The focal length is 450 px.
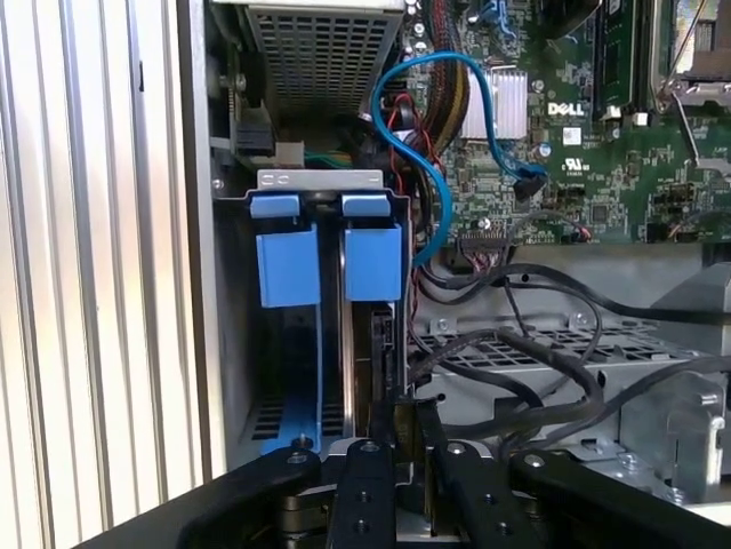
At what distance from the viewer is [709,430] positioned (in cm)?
18.4

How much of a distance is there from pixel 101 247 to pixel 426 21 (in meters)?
0.244

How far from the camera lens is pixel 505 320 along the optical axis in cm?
32.6

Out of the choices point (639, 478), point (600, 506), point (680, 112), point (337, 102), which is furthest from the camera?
point (680, 112)

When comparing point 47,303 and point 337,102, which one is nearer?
point 337,102

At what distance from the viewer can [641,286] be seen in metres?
0.339

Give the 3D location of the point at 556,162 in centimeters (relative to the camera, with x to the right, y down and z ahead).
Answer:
(13.2, -8.1, 30.9)

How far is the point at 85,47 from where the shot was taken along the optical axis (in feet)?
0.937

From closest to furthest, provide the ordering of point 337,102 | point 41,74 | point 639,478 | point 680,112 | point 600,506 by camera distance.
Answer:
point 600,506 → point 639,478 → point 337,102 → point 41,74 → point 680,112

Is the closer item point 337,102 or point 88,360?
point 337,102

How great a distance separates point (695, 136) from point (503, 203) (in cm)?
15.3

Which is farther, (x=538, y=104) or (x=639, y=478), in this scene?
(x=538, y=104)

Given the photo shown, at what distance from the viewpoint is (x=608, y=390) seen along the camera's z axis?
0.240 metres

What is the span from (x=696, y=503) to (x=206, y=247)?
0.220 metres

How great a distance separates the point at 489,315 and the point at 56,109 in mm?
318

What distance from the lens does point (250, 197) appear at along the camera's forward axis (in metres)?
0.159

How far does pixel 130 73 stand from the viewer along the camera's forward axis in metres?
0.293

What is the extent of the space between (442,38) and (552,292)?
7.62 inches

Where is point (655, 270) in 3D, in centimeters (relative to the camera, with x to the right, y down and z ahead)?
(22.0, -0.8, 34.0)

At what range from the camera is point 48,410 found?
302 mm

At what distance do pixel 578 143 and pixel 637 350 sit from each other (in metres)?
0.143

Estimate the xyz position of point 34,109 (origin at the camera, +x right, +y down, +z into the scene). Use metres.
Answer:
(-0.209, -0.108, 0.283)

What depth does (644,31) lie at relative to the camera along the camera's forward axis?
0.302m
